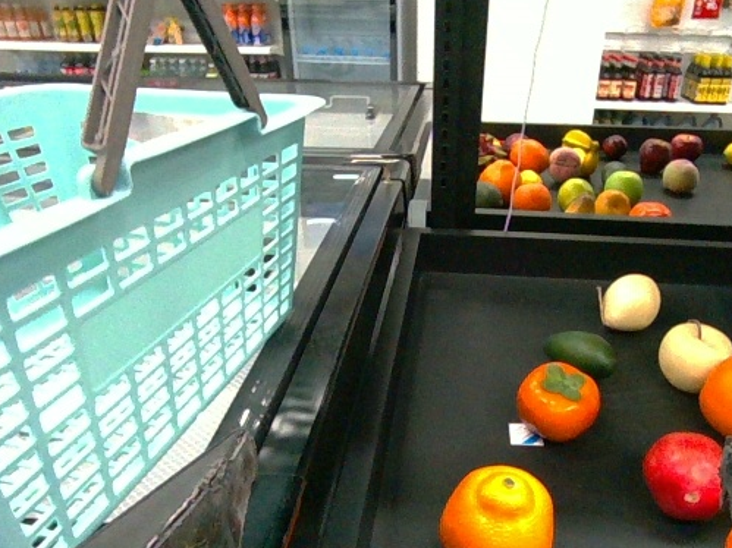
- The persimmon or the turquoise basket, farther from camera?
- the persimmon
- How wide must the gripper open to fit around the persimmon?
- 8.3 cm
